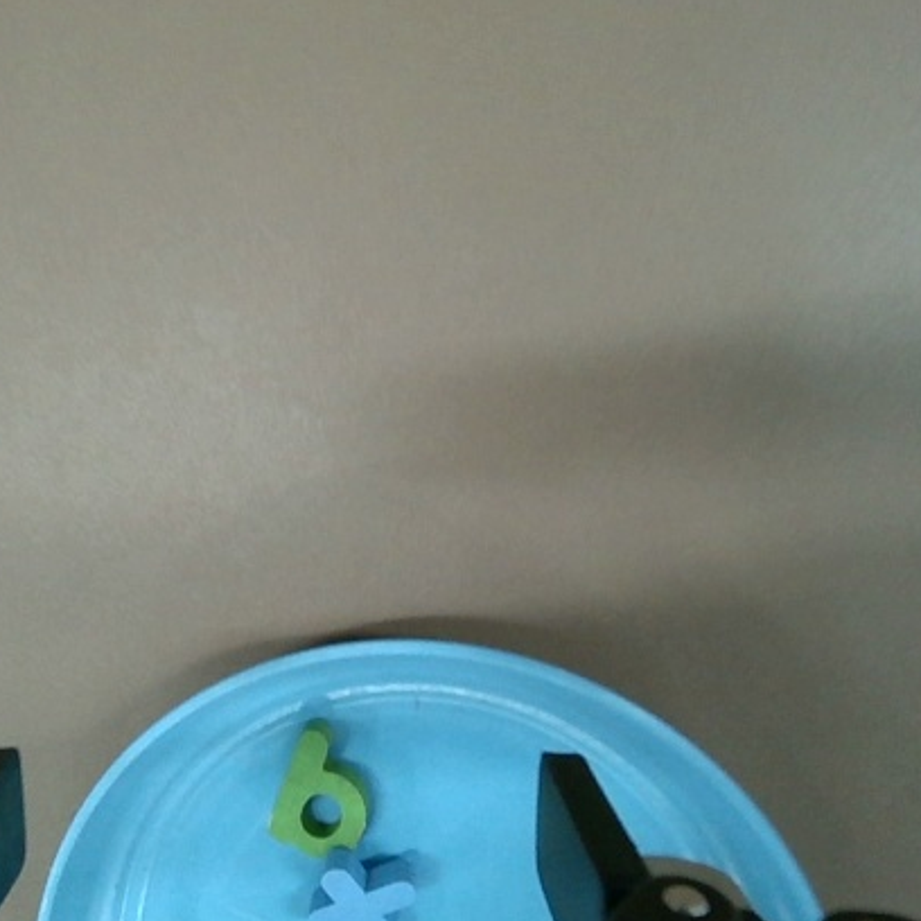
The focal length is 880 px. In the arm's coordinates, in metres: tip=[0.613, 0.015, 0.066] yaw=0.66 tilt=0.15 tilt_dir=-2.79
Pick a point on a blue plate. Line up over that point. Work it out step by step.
Blue plate: at (147, 888)
Going straight down, the gripper lands at: (330, 700)
Error right in the image ~ -0.052 m
Error up in the image ~ -0.055 m
Image right, in the arm's axes = (cos(yaw), sin(yaw)) = (cos(0.66), sin(0.66)) = (0.790, 0.613)
Image up, in the arm's axes = (-sin(yaw), cos(yaw)) = (-0.613, 0.790)
Move = error right * image right + error up * image up = -0.052 * (0.790, 0.613) + (-0.055) * (-0.613, 0.790) = (-0.007, -0.075) m
Goal = tip + move = (0.613, 0.015) + (-0.007, -0.075) = (0.606, -0.060) m
Distance to move = sqrt((-0.007)**2 + (-0.075)**2) = 0.075 m
Lined up before moving (within 0.02 m)? 0.075 >= 0.02, so no
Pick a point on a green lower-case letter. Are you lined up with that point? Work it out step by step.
Green lower-case letter: at (319, 788)
Going straight down, the gripper lands at: (330, 700)
Error right in the image ~ -0.003 m
Error up in the image ~ -0.023 m
Image right, in the arm's axes = (cos(yaw), sin(yaw)) = (cos(0.66), sin(0.66)) = (0.790, 0.613)
Image up, in the arm's axes = (-sin(yaw), cos(yaw)) = (-0.613, 0.790)
Move = error right * image right + error up * image up = -0.003 * (0.790, 0.613) + (-0.023) * (-0.613, 0.790) = (0.012, -0.020) m
Goal = tip + move = (0.613, 0.015) + (0.012, -0.020) = (0.625, -0.005) m
Distance to move = sqrt(0.012**2 + (-0.020)**2) = 0.023 m
Lined up (within 0.02 m)? 0.023 >= 0.02, so no
